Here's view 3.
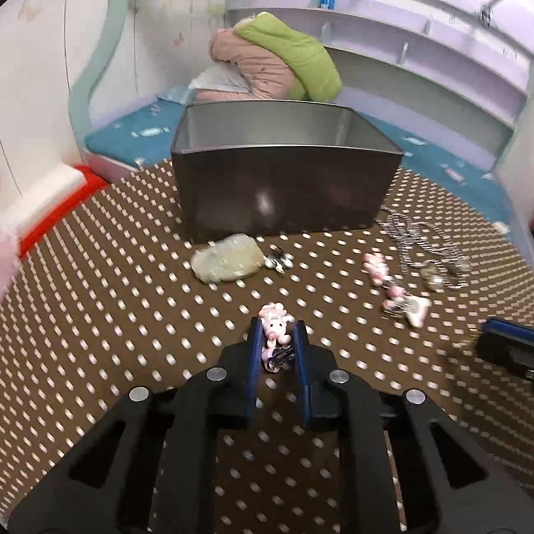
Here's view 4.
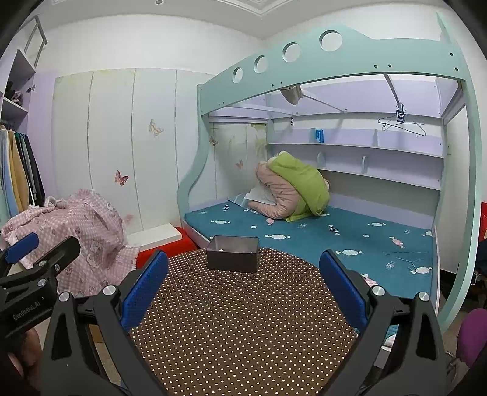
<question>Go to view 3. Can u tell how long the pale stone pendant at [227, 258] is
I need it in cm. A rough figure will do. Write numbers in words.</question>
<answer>Four centimetres.</answer>
